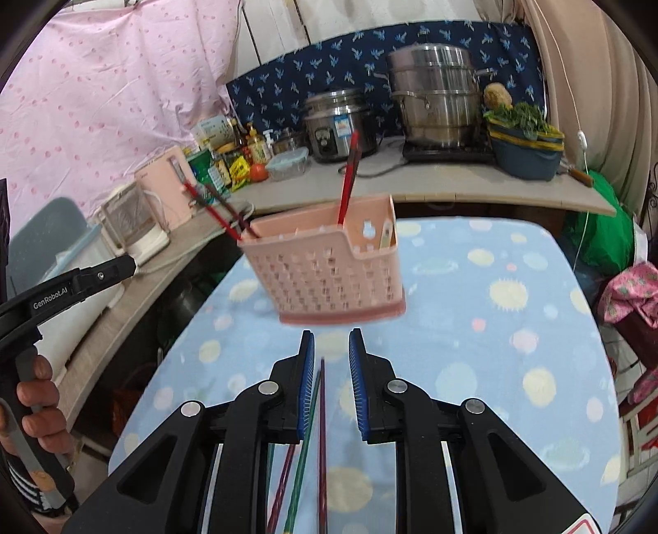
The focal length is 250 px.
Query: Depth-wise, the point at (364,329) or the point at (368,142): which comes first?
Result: The point at (364,329).
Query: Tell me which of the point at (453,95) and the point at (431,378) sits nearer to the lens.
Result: The point at (431,378).
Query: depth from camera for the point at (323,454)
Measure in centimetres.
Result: 21.2 centimetres.
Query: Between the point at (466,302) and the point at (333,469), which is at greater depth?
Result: The point at (466,302).
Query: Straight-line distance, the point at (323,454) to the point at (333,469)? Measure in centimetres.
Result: 2.0 centimetres.
